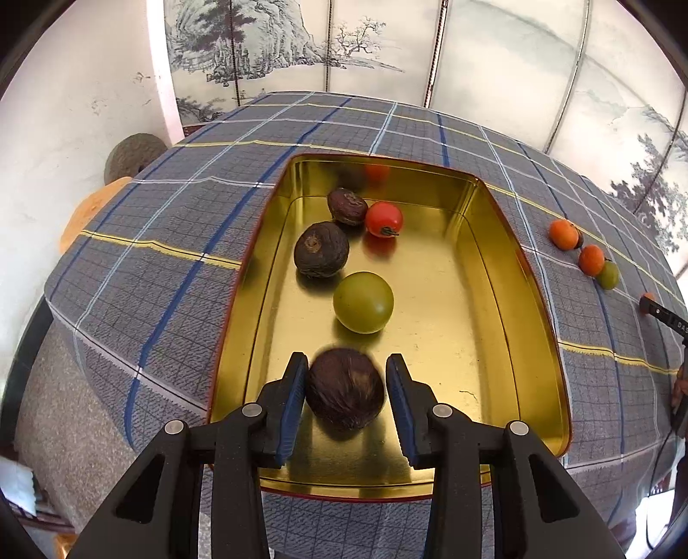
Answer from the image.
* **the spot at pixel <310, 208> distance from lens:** 9 in.
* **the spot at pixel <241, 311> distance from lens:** 5 in.
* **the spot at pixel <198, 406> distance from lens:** 5 in.
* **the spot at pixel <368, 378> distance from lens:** 4 in.
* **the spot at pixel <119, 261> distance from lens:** 8 in.
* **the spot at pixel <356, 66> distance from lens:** 31 in.
